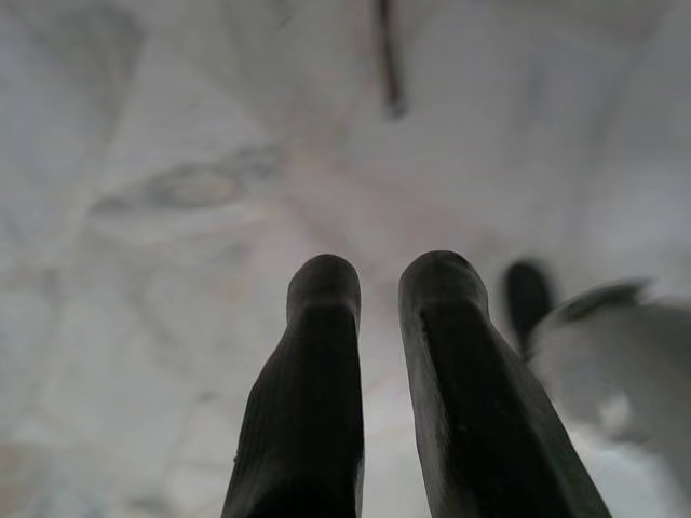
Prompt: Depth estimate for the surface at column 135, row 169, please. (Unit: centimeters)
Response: 77.4 cm

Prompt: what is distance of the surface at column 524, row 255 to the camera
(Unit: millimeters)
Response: 572 mm

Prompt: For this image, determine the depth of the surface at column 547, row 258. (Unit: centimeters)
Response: 56.4 cm

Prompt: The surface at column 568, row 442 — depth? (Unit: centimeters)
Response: 6.8 cm

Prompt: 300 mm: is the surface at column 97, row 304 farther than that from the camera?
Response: yes

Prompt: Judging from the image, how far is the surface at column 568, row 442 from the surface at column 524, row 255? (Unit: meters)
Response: 0.541 m

